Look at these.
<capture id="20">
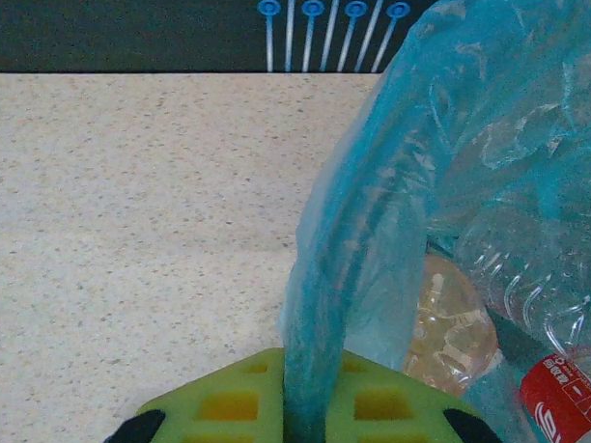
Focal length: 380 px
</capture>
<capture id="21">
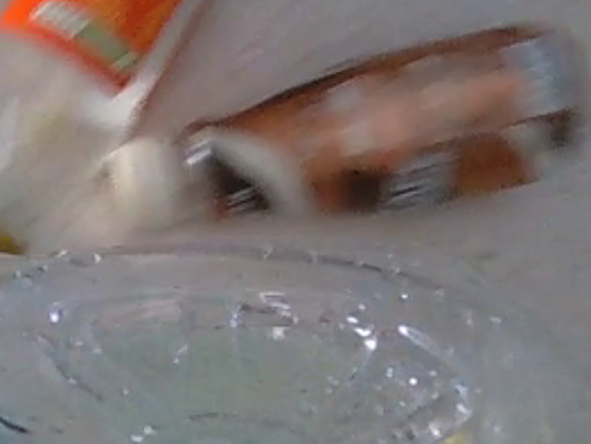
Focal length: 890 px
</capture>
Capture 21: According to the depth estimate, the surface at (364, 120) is 30.3 centimeters from the camera.
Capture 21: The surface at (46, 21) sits 27.3 centimeters from the camera.
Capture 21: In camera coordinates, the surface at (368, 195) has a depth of 31.3 centimeters.
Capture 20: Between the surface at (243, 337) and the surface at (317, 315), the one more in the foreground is the surface at (317, 315).
